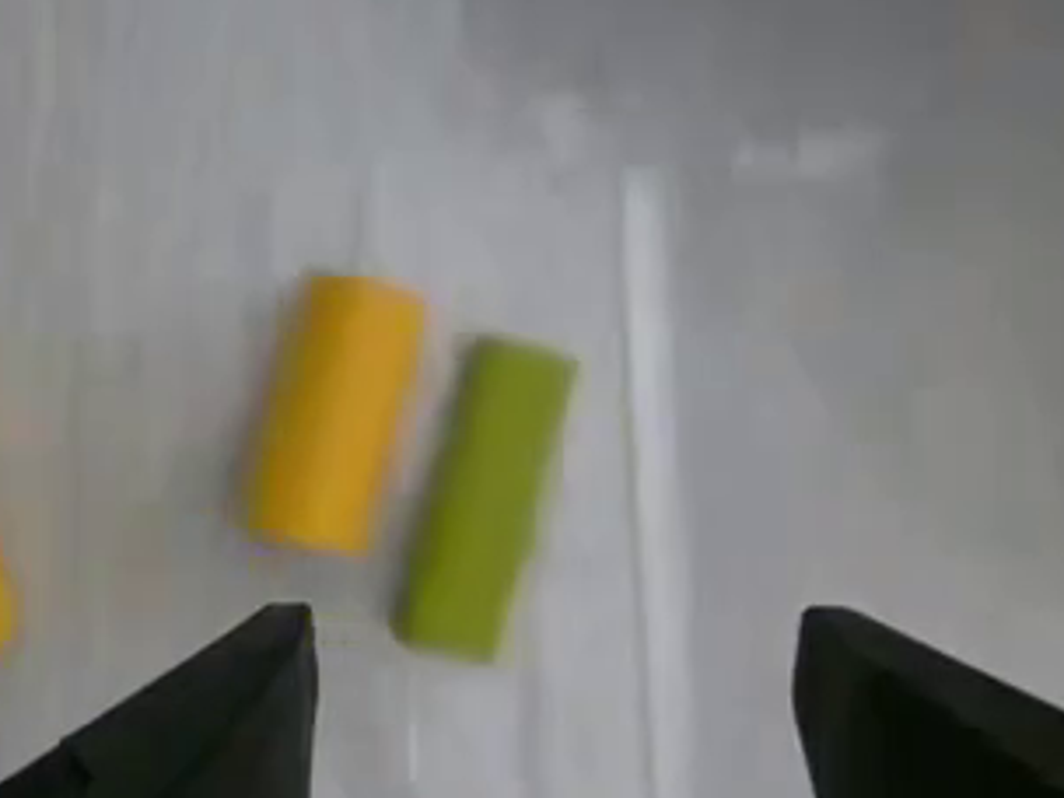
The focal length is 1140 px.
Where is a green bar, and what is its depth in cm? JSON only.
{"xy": [488, 488], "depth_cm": 26.8}
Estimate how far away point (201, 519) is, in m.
0.275
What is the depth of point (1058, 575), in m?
0.305
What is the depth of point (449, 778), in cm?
28.3
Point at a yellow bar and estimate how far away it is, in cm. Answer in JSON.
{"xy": [337, 411], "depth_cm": 24.8}
